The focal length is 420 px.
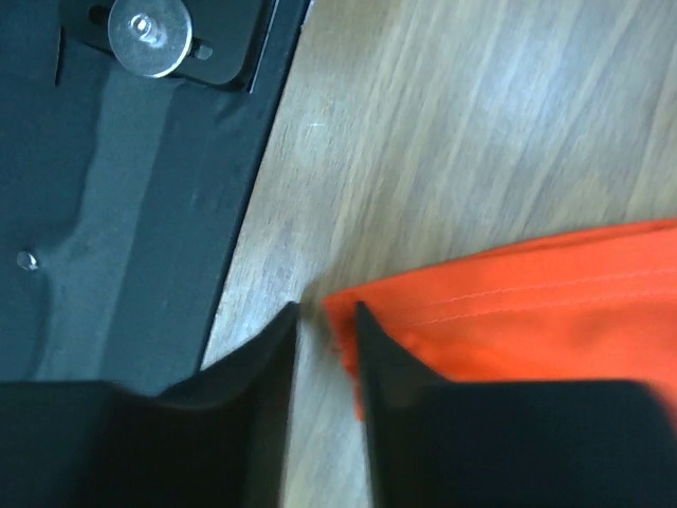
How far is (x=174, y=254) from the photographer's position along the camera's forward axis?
0.157 meters

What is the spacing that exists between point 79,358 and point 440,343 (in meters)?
0.144

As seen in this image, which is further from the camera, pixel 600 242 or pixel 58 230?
pixel 58 230

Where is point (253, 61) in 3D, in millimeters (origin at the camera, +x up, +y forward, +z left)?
(66, 140, 29)

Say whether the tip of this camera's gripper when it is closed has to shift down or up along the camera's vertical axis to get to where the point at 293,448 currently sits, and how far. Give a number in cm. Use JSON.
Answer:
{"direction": "down", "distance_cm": 5.6}

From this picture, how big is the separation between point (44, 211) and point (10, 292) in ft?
0.128

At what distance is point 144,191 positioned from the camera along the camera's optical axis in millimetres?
154

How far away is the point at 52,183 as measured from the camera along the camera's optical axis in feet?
0.519

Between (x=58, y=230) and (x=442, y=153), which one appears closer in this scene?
(x=442, y=153)

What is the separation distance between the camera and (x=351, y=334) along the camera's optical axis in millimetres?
151

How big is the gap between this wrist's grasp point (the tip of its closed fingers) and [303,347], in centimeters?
1.9

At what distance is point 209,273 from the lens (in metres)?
0.156

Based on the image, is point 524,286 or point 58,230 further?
point 58,230

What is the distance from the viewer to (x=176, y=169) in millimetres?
151

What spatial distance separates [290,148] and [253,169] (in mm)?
16

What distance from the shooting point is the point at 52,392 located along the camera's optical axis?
3.4 cm

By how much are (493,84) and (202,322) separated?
13.3cm

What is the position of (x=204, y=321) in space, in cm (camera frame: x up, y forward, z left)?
(-2.5, 16.0, 5.2)

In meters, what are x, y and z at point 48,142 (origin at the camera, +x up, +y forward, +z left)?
(0.043, 0.155, 0.110)

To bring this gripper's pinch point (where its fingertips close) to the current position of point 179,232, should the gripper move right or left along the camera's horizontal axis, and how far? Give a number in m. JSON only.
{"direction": "left", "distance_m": 0.055}

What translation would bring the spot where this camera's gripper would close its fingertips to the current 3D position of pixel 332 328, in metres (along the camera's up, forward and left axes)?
(-0.007, 0.003, -0.002)

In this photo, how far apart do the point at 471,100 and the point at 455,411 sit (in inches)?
4.88

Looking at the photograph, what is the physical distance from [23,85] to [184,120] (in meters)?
0.064

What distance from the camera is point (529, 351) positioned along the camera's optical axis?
14.0cm

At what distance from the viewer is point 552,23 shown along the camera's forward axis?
0.419 ft
